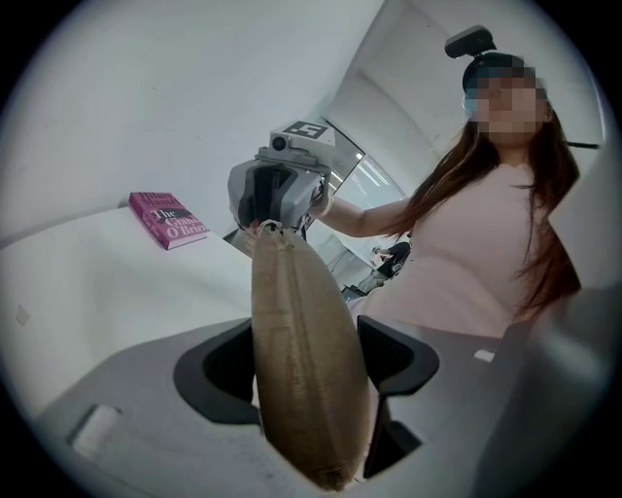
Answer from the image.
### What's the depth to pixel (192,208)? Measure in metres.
roughly 0.668 metres

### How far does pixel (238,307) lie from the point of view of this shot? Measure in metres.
roughly 0.315 metres

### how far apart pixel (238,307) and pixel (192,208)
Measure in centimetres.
roughly 68.9 centimetres

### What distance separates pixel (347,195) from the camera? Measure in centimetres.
roughly 272.9 centimetres

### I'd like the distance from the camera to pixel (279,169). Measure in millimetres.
roughly 154 millimetres

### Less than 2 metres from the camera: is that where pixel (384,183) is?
no

